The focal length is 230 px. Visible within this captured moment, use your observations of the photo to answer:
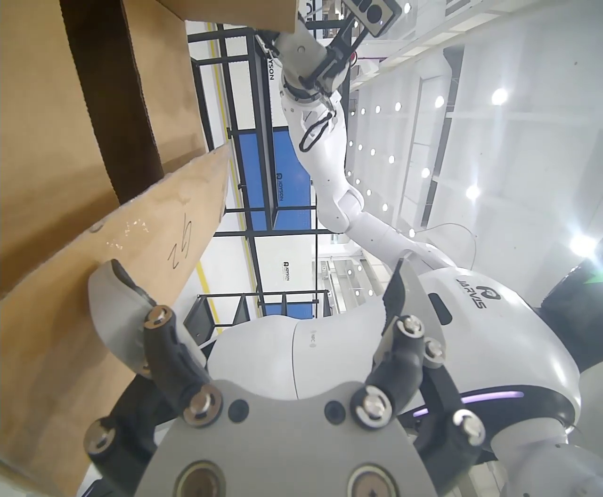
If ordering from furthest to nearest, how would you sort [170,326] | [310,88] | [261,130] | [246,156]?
[246,156]
[261,130]
[310,88]
[170,326]

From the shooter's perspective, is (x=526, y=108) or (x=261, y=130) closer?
(x=261, y=130)

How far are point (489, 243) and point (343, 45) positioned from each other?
5.060 m

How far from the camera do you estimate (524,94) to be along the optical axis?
299.1 centimetres

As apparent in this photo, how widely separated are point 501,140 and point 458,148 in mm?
663

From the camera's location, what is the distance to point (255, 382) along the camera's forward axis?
1.313ft

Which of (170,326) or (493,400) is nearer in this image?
(170,326)

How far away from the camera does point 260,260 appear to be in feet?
12.006

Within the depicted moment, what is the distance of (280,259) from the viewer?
3.656 meters

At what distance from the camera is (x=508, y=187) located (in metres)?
3.446

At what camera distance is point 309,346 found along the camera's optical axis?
0.422 meters

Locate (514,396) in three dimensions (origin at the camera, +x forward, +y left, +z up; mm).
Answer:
(258, -287, -182)

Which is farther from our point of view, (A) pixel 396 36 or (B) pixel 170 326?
(A) pixel 396 36

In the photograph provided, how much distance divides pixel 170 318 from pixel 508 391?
400 mm

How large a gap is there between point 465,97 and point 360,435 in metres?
5.506

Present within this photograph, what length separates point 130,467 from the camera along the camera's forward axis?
55 millimetres

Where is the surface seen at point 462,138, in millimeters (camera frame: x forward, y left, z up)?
(3878, -3136, 2060)

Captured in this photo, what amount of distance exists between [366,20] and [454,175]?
5.063 m

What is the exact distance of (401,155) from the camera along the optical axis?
15.616ft

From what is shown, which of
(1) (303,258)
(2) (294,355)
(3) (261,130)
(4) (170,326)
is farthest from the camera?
(1) (303,258)

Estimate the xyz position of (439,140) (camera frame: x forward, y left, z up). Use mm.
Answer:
(4172, -2902, 2137)

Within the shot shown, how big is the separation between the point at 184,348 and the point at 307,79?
0.990 ft

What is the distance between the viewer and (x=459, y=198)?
4.106 m
